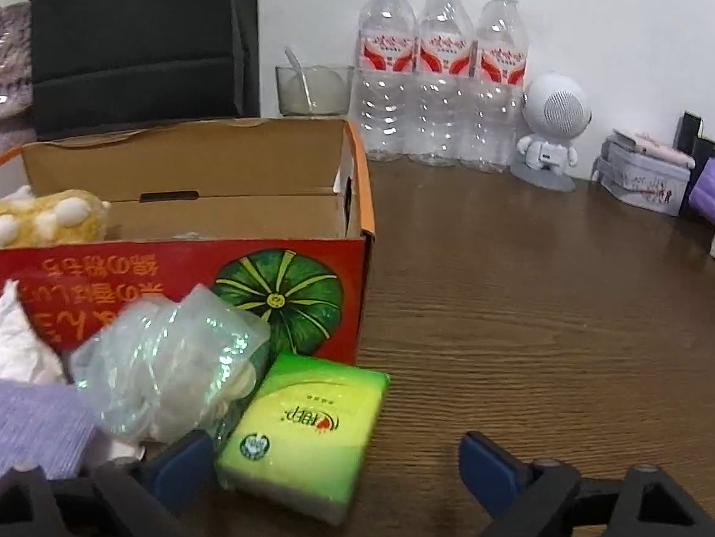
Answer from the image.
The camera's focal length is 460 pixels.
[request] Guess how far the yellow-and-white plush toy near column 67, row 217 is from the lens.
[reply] 262 millimetres
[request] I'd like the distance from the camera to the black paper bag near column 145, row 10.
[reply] 343 millimetres
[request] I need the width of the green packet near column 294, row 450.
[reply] 47 millimetres
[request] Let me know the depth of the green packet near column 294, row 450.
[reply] 160 millimetres
